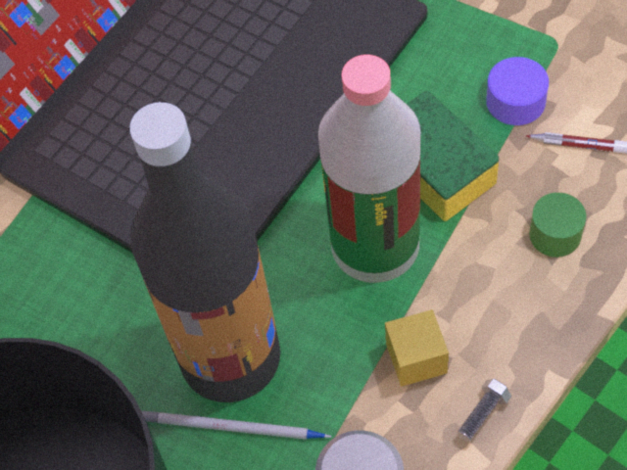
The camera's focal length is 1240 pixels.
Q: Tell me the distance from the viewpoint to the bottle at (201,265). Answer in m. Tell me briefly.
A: Roughly 0.738 m from the viewpoint.
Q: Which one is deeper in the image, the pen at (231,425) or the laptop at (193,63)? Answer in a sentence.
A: That's the laptop.
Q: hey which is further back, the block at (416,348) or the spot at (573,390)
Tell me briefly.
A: Farther: the spot at (573,390)
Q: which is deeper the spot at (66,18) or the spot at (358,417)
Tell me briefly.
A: the spot at (66,18)
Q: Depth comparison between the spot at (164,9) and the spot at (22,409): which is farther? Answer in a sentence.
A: The spot at (164,9) is further.
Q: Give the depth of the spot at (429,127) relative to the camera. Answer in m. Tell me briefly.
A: About 0.968 m.
